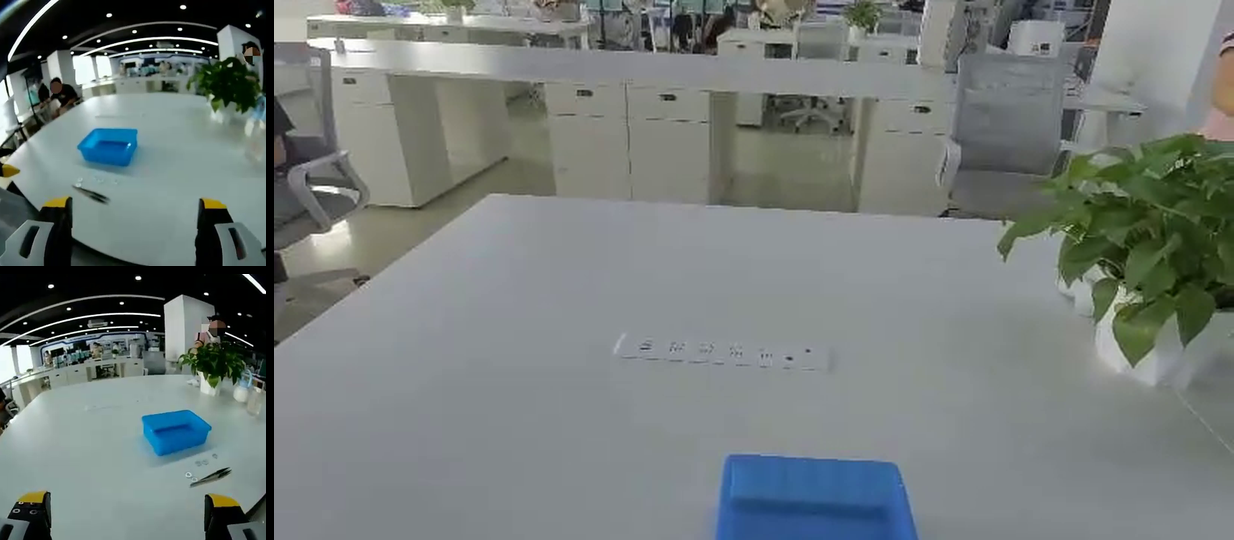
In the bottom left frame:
**How far away from the viewer does the tweezers at (210, 476) sit?**
approx. 245 millimetres

**Tell me which of the washers at (188, 475) and the point at (81, 419) is more distant from the lens.**
the point at (81, 419)

**camera to the point at (97, 522) distance pls**
approx. 168 millimetres

**The point at (86, 323) is how far from the camera?**
approx. 4621 millimetres

**How far apart are the washers at (188, 475) and the tweezers at (210, 476) in real space, point to point?**
approx. 55 millimetres

**How far is the point at (86, 323) from the point at (97, 522)?**
approx. 5975 millimetres

**Verify: the point at (26, 432) has smaller depth from the camera than the point at (50, 379). Answer yes or no.**
yes

**Quick one: the point at (120, 340) nearer the lens than the point at (35, 457)? Answer yes or no.**
no

